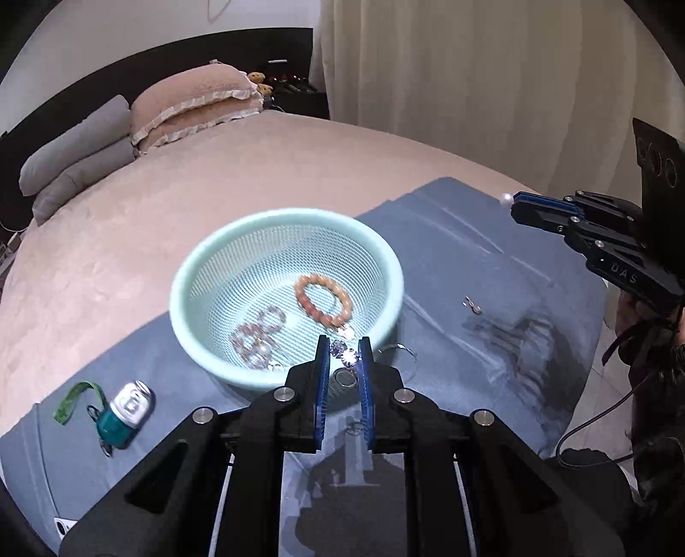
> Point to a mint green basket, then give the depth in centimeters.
206,265, 23.7 cm
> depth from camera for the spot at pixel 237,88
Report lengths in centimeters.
~95.2 cm.
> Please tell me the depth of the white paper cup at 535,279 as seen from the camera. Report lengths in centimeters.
Not in the image.
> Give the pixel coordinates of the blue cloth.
492,265
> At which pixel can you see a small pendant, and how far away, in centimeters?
472,305, 28.8 cm
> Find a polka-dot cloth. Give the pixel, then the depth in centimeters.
Not in this picture.
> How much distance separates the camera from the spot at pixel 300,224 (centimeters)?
~29.3 cm.
